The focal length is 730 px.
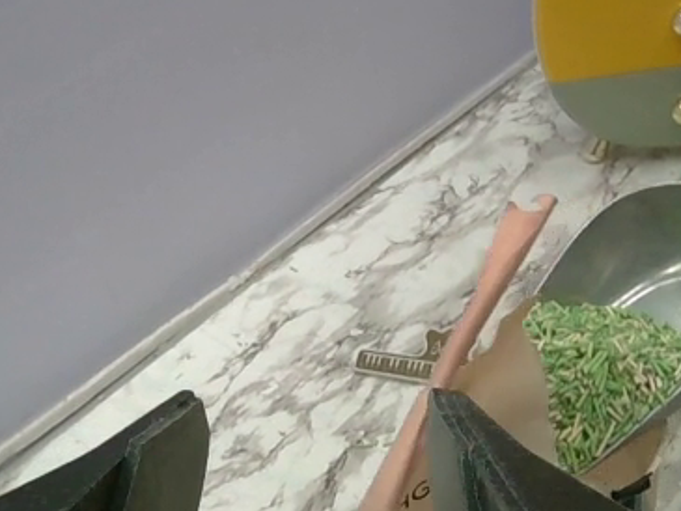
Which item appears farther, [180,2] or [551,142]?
[551,142]

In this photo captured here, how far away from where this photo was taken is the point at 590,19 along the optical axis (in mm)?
611

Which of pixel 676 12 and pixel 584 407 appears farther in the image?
pixel 676 12

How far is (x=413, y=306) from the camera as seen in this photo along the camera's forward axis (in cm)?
61.9

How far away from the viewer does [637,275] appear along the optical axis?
1.009 ft

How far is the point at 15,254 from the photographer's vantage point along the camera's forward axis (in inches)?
23.81

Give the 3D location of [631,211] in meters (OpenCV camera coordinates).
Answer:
(0.122, -0.018, 0.307)

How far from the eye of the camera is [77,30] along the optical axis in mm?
588

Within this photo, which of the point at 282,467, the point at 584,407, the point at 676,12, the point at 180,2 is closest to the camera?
the point at 584,407

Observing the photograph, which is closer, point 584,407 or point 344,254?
point 584,407

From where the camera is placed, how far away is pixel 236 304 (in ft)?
2.283

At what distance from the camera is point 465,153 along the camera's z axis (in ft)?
2.587

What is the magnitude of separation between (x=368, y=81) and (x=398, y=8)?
81 millimetres

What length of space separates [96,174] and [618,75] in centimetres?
45.1

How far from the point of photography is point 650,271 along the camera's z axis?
0.307 meters

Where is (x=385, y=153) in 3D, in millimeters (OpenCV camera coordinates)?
(50, -112, 832)

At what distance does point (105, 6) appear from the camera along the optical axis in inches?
23.47

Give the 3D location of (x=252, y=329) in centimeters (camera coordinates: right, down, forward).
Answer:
(-7.9, 6.7, 65.9)

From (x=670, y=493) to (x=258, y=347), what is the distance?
1.148 feet

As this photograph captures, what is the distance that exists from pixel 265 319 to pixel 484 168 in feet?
0.899

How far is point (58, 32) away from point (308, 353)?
319 millimetres

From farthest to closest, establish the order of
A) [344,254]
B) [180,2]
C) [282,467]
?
[344,254] > [180,2] > [282,467]

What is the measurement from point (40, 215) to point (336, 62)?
1.077 feet
